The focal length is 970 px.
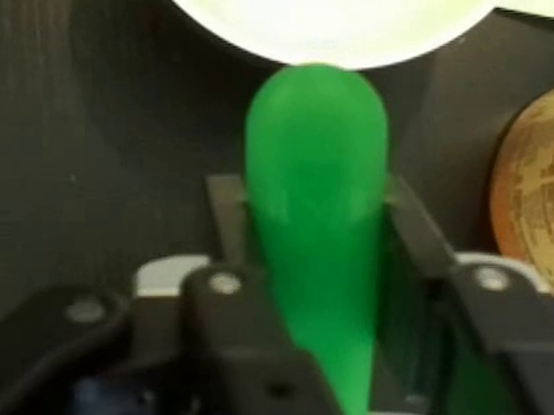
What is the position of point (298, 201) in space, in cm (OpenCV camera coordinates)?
(0.3, -0.1, 15.2)

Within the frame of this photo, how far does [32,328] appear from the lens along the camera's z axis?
11.5 cm

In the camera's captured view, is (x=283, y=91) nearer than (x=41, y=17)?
Yes

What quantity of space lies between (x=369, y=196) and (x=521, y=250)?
156mm

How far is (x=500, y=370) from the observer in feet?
0.357

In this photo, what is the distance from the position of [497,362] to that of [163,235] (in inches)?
7.88

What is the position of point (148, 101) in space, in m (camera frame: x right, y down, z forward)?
(-0.041, -0.034, 0.303)

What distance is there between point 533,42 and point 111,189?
0.472ft

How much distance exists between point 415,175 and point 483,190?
22 mm

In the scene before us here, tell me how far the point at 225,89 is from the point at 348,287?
0.529 ft

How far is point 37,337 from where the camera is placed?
0.371 ft

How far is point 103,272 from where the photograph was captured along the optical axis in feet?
0.977

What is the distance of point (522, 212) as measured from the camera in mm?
292

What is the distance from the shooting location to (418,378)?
0.147 metres

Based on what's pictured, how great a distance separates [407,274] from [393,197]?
19 millimetres

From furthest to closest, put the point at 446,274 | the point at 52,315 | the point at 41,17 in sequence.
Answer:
the point at 41,17 → the point at 446,274 → the point at 52,315

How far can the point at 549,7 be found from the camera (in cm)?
32.5

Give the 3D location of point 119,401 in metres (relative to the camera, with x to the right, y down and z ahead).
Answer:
(-0.019, 0.024, 0.119)

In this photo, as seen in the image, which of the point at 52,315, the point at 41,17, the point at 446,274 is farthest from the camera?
the point at 41,17

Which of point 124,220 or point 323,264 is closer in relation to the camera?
point 323,264

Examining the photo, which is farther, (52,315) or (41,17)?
(41,17)

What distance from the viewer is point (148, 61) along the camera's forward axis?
0.304 metres

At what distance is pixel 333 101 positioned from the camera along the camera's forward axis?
0.493 feet
